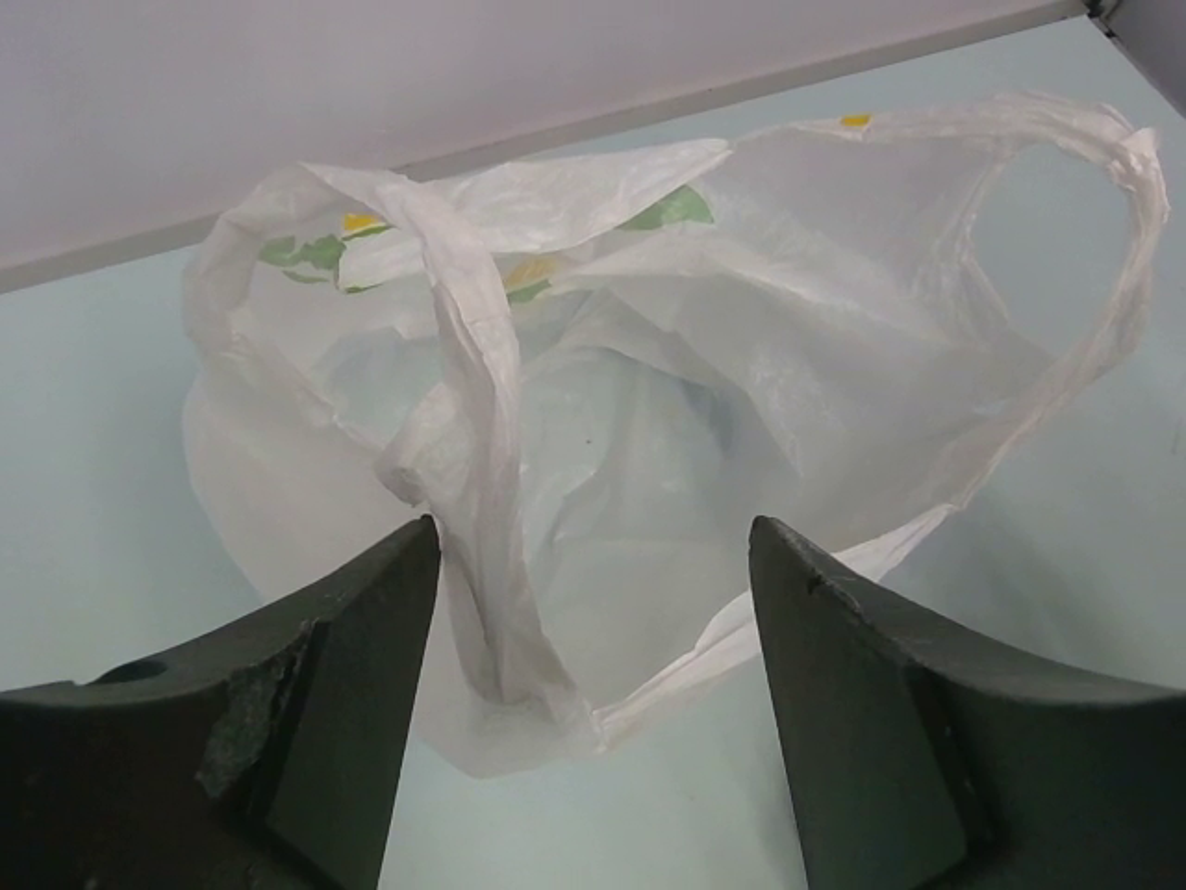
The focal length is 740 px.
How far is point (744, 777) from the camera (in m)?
0.40
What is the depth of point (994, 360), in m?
0.36
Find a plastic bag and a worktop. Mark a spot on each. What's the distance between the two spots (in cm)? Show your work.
Plastic bag: at (742, 371), depth ≈ 42.0 cm
Worktop: at (93, 464), depth ≈ 44.6 cm
Gap in the image plane ≈ 39.1 cm
Depth gap = 44.6 - 42.0 = 2.6 cm
Straight-line distance = sqrt(gap in the image plane^2 + depth gap^2) = sqrt(39.1^2 + 2.6^2) = 39.2 cm
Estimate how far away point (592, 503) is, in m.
0.46
